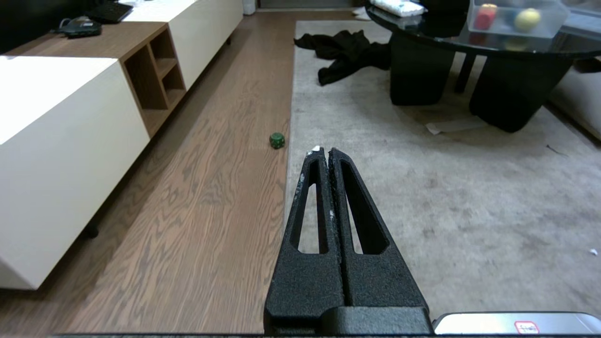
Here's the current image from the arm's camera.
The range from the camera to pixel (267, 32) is 88 inches.
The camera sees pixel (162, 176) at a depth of 44 inches.
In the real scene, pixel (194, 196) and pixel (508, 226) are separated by 39 inches, point to point.
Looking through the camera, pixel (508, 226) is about 35 inches away.
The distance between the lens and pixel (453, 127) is 50 inches.
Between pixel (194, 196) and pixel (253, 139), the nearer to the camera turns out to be pixel (194, 196).
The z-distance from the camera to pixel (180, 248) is 35 inches.
